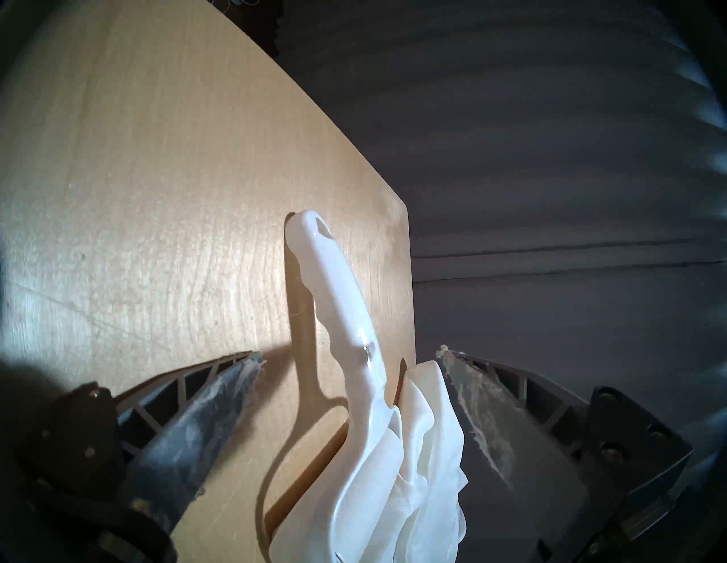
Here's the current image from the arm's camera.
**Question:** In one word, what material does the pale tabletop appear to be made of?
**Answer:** Wood

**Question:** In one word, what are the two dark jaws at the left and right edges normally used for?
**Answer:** Gripping

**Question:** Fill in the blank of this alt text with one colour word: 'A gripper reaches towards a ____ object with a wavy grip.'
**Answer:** White

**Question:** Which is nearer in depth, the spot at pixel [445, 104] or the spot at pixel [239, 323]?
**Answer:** Of the spot at pixel [445, 104] and the spot at pixel [239, 323], the one in front from the camera's view is the spot at pixel [239, 323].

